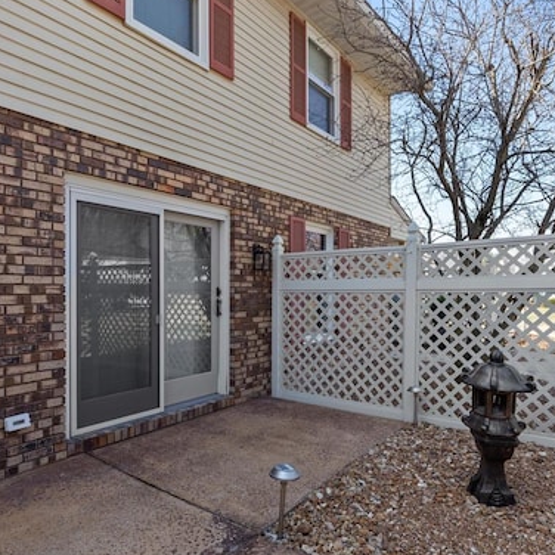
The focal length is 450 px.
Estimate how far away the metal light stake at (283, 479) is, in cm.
233.4
